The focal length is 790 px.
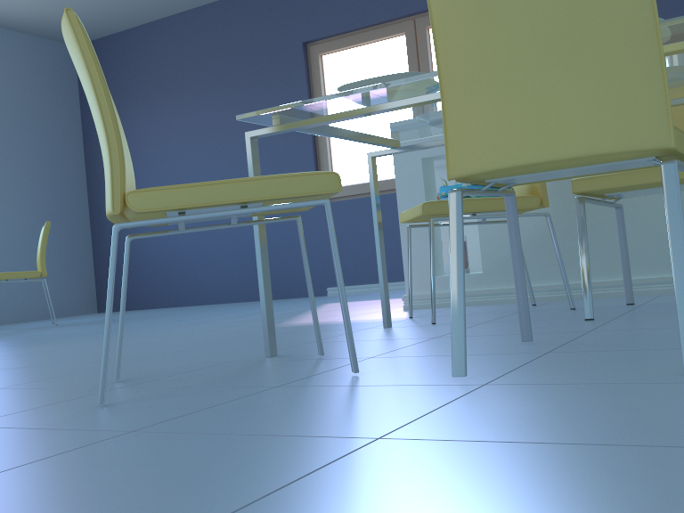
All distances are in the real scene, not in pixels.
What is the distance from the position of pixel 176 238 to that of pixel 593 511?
254 inches

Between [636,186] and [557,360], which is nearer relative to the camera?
[557,360]

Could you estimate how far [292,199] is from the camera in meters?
1.50

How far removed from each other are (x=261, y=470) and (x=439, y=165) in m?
2.86

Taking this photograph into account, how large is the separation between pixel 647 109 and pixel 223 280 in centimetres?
561

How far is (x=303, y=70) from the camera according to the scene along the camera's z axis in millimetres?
6118

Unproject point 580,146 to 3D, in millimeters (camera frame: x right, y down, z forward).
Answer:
(367, -170, 1211)

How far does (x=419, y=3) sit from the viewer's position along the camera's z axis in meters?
5.61

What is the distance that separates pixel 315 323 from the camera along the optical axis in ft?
5.91

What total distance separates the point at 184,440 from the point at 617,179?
143 centimetres

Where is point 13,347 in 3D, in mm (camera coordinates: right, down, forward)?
(-1356, 377, 3283)

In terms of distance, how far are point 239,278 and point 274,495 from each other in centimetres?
584

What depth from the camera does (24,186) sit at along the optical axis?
676 cm

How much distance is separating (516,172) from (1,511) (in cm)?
91

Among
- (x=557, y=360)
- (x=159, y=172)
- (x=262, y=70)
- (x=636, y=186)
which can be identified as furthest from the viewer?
(x=159, y=172)

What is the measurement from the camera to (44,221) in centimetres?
690

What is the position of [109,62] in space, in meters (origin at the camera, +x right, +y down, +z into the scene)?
(-2.10, -1.75, 7.15)

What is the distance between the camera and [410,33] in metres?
5.70

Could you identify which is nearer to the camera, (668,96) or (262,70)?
(668,96)

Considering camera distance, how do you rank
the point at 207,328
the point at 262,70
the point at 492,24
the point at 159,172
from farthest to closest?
the point at 159,172 > the point at 262,70 > the point at 207,328 > the point at 492,24

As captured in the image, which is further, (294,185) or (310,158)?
(310,158)

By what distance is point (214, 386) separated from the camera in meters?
1.50

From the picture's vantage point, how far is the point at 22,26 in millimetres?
6710
